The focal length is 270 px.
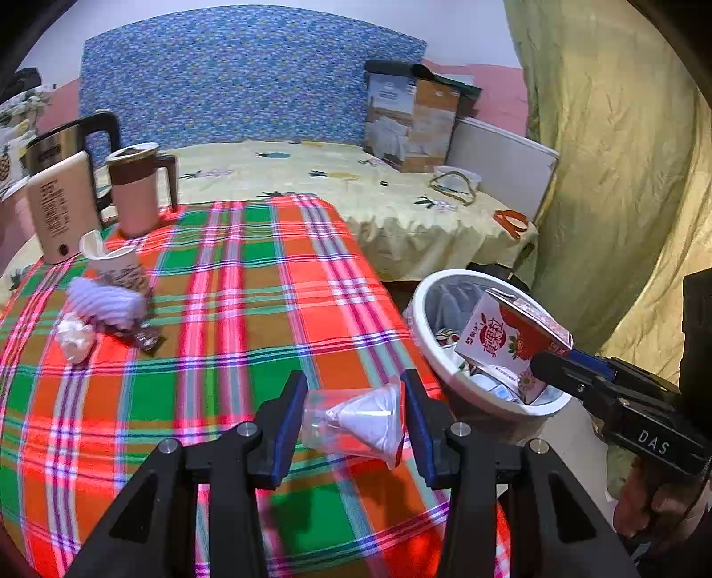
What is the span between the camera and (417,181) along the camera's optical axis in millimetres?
1069

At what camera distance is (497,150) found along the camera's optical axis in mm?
1005

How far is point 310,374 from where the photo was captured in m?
0.215

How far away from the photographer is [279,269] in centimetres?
30.9

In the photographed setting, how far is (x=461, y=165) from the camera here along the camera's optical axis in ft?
4.033

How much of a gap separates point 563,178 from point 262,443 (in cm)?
119.5

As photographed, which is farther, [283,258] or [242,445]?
[283,258]

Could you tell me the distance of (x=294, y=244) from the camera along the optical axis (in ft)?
1.167

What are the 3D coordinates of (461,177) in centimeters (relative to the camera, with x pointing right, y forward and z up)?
(48.4, 105.4, 57.5)

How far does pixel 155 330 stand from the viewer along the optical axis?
0.655 ft

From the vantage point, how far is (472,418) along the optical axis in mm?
242

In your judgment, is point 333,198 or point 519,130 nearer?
point 333,198

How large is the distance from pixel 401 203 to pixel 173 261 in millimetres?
658

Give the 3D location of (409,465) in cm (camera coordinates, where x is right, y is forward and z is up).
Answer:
(4.0, 16.9, -11.2)

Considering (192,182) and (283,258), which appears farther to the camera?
(192,182)

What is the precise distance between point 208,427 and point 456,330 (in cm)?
37.8

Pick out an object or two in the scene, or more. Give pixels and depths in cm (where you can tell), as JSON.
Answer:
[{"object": "bent paper cup", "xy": [114, 262]}, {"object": "white wad", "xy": [74, 336]}, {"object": "checked tablecloth", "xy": [249, 289], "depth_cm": 27.4}, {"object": "kettle", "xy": [58, 196]}, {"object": "clear plastic cup", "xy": [356, 420]}]

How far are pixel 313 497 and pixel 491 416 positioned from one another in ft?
0.577
